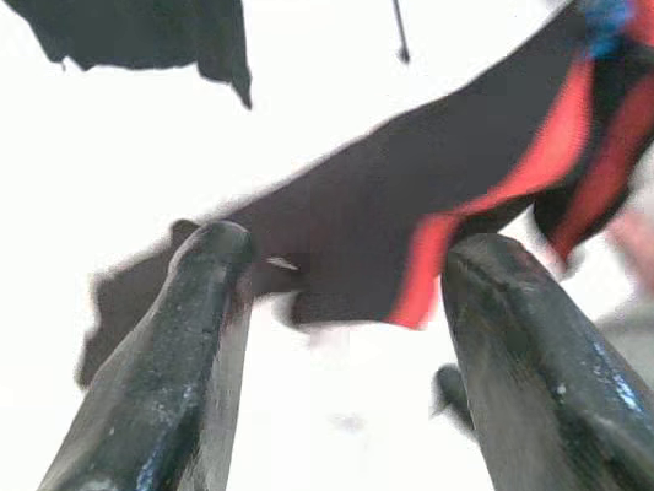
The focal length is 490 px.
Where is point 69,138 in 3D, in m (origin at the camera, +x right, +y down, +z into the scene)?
(-0.468, -0.195, 0.869)

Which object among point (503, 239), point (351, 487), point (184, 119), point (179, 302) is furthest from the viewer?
point (184, 119)

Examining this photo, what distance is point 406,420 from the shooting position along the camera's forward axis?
77.2 centimetres

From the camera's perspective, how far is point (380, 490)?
2.379ft

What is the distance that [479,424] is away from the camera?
0.082 metres

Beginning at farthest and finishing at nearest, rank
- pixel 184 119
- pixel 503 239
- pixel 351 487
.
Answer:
pixel 184 119 > pixel 351 487 > pixel 503 239

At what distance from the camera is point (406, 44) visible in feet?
3.478

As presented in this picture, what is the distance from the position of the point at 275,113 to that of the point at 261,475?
63.5 centimetres

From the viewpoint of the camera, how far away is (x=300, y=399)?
75.9 cm

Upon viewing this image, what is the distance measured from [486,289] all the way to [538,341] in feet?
0.048

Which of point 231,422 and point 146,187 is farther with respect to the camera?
point 146,187

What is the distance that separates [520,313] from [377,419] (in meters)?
0.744

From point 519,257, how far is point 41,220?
88.9cm

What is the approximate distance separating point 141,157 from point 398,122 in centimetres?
74.6

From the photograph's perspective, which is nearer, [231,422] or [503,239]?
[231,422]

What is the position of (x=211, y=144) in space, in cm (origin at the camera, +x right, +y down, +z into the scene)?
(-21.6, -18.8, 90.7)

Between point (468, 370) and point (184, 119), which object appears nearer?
point (468, 370)

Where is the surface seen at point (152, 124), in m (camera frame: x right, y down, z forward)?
(-0.327, -0.226, 0.904)

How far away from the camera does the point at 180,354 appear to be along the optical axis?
0.197 ft

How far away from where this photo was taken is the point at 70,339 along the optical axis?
0.745 m

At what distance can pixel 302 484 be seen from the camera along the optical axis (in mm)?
714

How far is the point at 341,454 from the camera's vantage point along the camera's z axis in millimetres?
738
